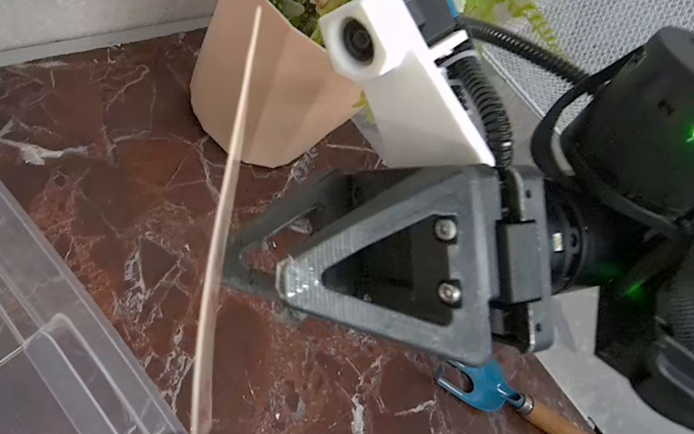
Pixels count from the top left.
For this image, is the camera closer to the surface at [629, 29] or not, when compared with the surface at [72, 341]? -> Nope
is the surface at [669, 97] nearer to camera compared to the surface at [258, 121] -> Yep
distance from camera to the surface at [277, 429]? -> 50.2 cm
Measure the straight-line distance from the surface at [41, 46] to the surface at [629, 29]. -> 60.4 cm
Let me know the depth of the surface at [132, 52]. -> 60.2 cm
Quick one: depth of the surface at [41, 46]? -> 53.3 cm
